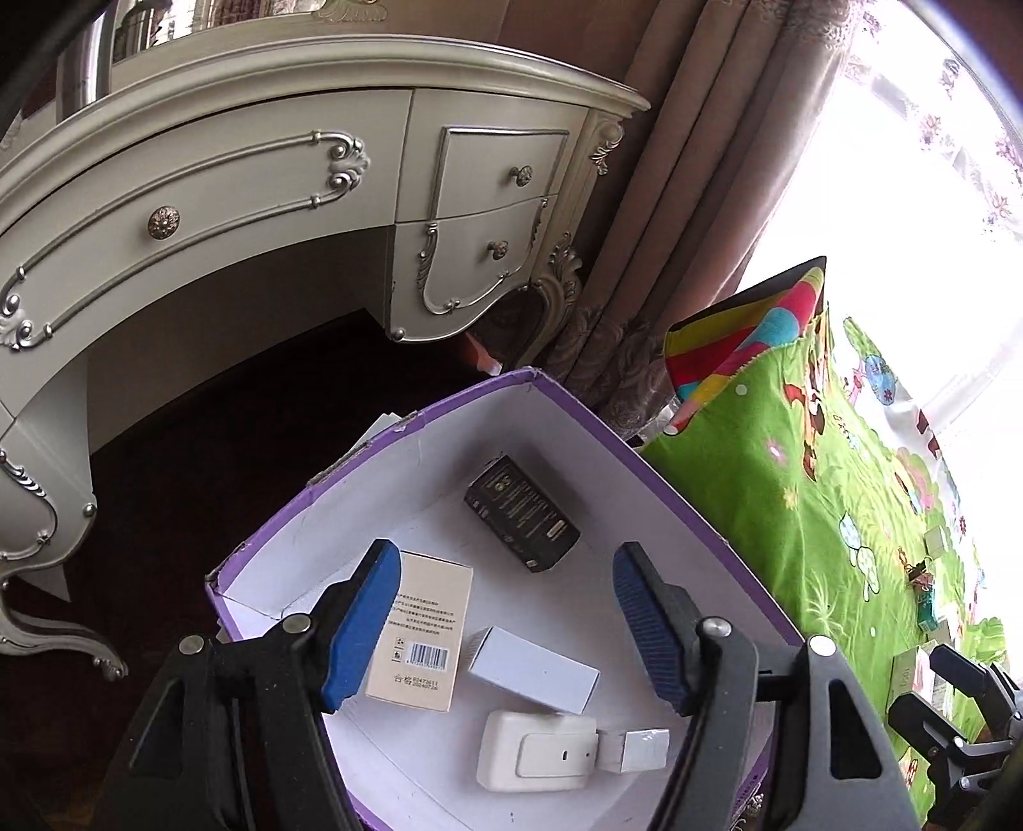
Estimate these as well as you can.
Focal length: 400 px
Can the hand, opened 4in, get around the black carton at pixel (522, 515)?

yes

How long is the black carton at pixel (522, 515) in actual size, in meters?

0.09

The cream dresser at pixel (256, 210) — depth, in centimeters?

24

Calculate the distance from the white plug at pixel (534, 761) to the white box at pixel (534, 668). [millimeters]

71

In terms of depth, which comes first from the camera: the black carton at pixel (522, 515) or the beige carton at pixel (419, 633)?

beige carton

